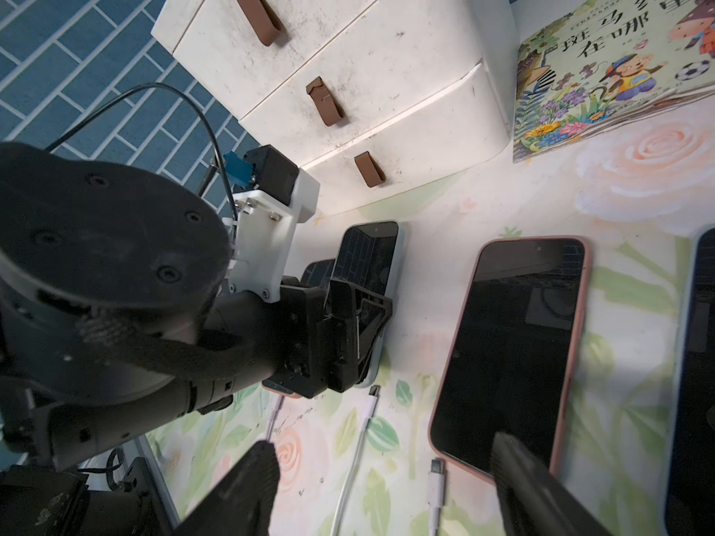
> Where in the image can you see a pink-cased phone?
[515, 352]
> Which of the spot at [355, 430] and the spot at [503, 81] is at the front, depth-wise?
The spot at [355, 430]
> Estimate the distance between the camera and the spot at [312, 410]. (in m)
0.281 m
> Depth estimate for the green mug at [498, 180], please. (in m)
No green mug in view
